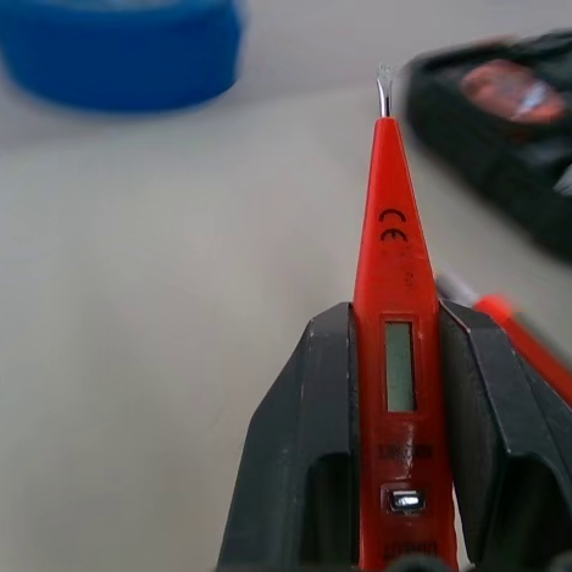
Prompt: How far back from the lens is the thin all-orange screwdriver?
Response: 9.0 cm

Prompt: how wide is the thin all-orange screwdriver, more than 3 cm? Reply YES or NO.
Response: NO

